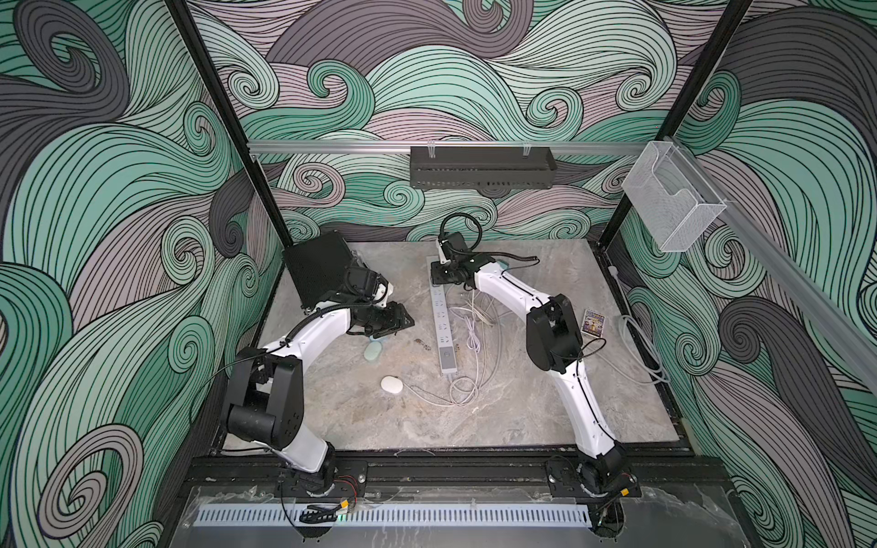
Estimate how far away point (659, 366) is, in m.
0.954
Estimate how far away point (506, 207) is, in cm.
116.6
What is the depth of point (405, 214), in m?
1.181
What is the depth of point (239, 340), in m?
0.971
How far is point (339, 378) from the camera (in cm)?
90.7
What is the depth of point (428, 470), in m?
0.775
